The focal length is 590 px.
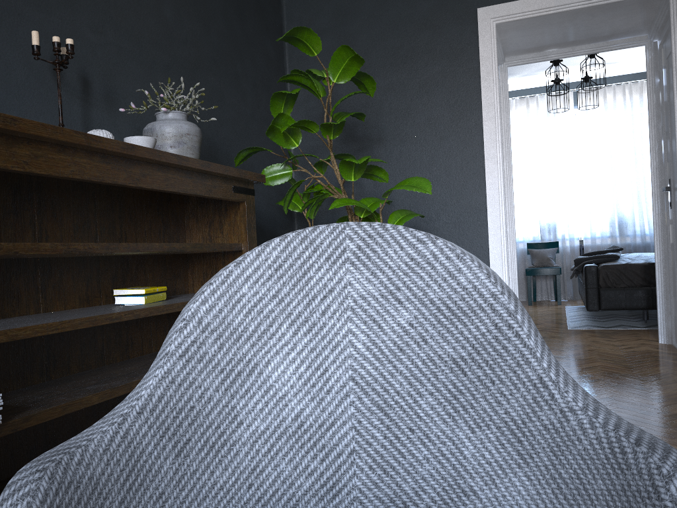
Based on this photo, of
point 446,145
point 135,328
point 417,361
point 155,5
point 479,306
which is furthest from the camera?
point 446,145

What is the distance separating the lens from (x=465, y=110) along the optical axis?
379cm

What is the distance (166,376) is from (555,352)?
3.85 m

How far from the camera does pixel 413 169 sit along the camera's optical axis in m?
3.92

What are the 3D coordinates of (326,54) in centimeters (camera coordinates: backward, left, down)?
(-411, 8, -146)

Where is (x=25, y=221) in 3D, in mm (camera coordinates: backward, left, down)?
(-2039, 1089, -144)

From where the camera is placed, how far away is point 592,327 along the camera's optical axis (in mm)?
5242

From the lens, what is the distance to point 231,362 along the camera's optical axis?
0.77 m

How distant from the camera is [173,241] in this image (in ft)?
9.25

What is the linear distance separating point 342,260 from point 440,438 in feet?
0.89

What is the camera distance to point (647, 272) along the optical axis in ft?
16.7

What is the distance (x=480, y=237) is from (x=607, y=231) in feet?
15.4

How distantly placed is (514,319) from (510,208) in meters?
4.08

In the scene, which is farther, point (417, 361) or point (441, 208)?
point (441, 208)

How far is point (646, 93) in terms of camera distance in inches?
293

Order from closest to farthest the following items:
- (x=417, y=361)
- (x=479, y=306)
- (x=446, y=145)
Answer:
(x=479, y=306) → (x=417, y=361) → (x=446, y=145)

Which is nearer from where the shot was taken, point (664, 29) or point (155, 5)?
point (155, 5)

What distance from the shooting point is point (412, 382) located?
0.78 meters

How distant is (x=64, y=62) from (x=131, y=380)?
1.18 meters

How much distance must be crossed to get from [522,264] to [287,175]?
5731 mm

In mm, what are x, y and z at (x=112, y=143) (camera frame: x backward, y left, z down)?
(-1852, 715, -377)

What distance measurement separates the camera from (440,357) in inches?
30.0

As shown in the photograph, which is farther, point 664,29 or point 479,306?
point 664,29
